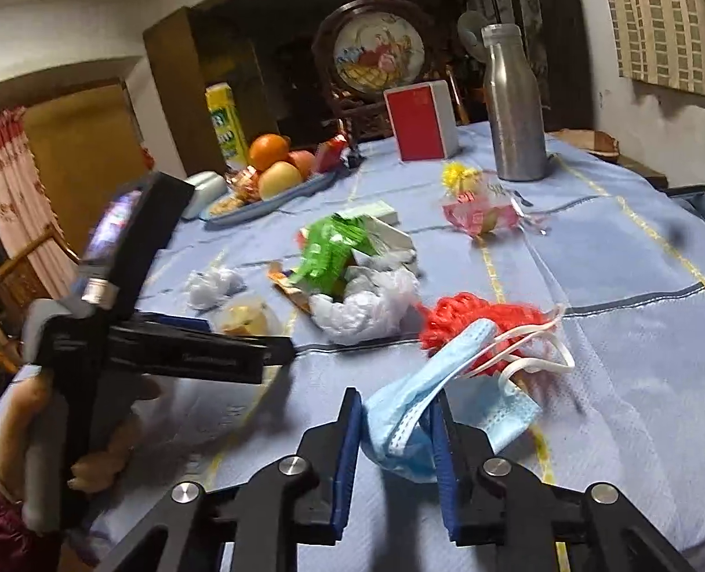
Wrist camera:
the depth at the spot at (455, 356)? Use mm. about 123 millimeters
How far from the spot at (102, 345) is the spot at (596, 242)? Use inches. about 13.5 inches
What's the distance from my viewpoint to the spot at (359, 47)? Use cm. about 62.8 centimeters
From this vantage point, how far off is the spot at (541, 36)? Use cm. about 130.4 centimeters
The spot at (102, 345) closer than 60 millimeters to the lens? no
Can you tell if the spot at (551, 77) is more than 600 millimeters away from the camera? yes
